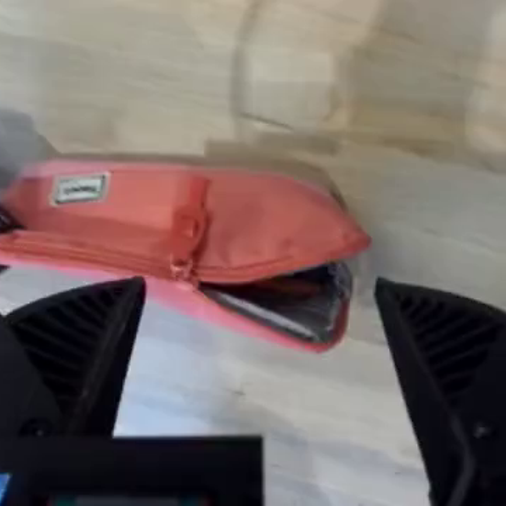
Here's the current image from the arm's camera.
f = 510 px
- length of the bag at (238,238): 21.9 cm
